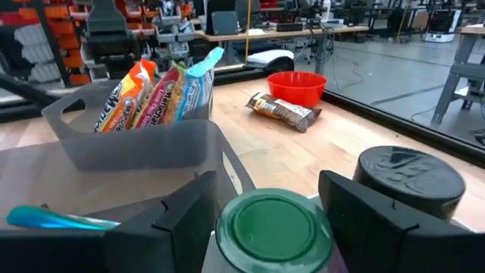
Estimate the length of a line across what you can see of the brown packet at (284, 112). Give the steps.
Physical size ≈ 12.0 cm
Edge pixels: (248, 102), (313, 121)
Apparent size = √((313 - 248)² + (121 - 102)²) = 68 px
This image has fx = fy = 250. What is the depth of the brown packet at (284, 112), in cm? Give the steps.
Depth = focal length · physical size / apparent size = 250 · 12.0 / 68 = 44.1 cm
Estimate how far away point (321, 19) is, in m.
2.745
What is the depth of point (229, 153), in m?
0.211
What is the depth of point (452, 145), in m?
0.327
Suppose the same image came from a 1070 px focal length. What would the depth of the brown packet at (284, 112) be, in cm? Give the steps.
Depth = focal length · physical size / apparent size = 1070 · 12.0 / 68 = 188.8 cm
